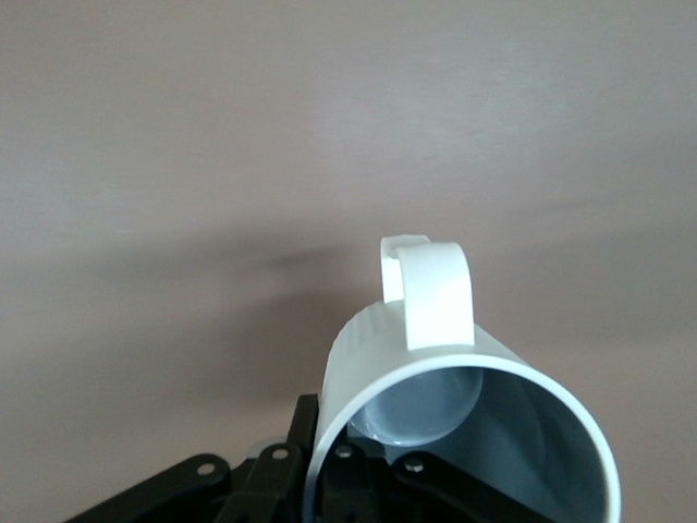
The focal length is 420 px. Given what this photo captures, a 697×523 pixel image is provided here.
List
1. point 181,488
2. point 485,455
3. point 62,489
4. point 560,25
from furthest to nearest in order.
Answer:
point 62,489 → point 560,25 → point 485,455 → point 181,488

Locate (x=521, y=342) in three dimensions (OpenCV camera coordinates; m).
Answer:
(0.132, 0.062, 0.325)

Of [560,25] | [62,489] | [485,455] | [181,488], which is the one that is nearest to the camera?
[181,488]

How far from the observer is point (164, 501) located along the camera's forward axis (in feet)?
0.314

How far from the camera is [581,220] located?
30.7 cm

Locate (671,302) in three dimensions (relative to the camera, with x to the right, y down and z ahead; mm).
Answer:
(245, 30, 319)

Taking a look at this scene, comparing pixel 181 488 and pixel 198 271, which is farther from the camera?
pixel 198 271

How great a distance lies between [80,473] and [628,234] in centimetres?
47.4

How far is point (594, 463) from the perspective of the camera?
120 millimetres

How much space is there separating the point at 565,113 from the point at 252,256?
24.5 centimetres

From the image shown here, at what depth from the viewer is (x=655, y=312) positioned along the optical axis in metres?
0.321

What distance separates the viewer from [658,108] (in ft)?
0.956

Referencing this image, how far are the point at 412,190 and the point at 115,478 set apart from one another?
13.26 inches

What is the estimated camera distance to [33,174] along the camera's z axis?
0.299 metres

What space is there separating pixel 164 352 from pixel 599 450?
0.300 metres

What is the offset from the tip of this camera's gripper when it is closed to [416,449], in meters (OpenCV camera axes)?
(0.041, 0.027, 0.031)

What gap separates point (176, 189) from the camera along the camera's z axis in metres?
0.302

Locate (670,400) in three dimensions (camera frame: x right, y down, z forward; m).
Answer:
(0.257, 0.110, 0.336)

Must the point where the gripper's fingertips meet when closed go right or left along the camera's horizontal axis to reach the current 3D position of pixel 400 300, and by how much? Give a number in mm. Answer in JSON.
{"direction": "right", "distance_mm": 31}

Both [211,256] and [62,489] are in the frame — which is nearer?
[211,256]

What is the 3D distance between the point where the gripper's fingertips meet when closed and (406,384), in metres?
0.044

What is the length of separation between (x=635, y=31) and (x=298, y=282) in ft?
0.949

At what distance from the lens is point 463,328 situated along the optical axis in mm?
121

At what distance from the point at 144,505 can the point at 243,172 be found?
9.41 inches

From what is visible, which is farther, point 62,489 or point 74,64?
point 62,489

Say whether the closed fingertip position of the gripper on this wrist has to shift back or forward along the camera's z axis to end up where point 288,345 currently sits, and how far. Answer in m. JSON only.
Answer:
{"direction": "forward", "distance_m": 0.162}

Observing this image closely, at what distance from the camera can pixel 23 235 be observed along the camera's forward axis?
30.8 centimetres
